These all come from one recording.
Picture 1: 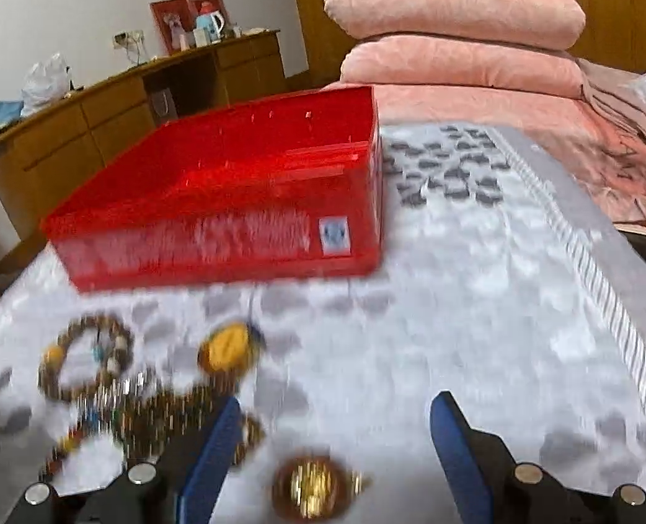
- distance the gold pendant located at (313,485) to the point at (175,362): 10 cm
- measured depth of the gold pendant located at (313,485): 12 cm
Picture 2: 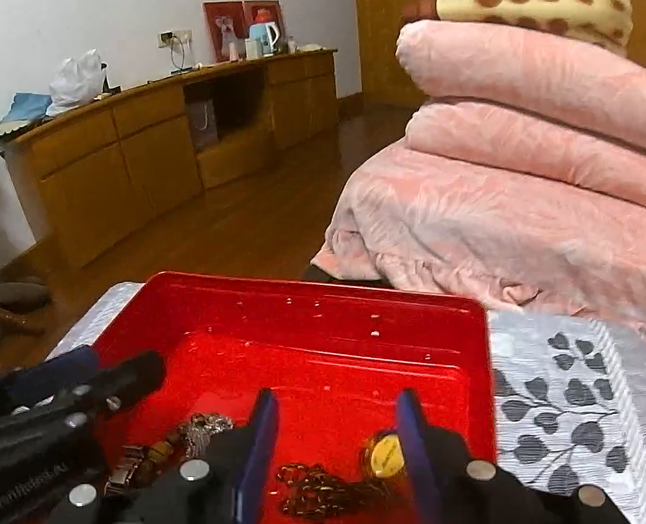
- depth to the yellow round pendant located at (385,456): 19 cm
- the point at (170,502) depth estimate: 6 cm
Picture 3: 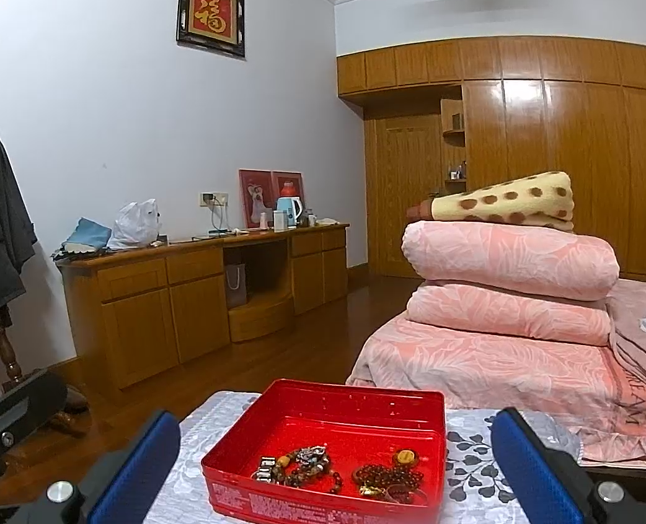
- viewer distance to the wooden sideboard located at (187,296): 184 cm
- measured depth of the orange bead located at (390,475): 39 cm
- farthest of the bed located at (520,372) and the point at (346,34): The point at (346,34)
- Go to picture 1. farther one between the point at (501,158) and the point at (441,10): The point at (441,10)
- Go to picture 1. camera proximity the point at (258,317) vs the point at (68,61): The point at (258,317)
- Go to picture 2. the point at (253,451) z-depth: 9 cm
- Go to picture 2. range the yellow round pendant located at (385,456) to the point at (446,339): 9 cm
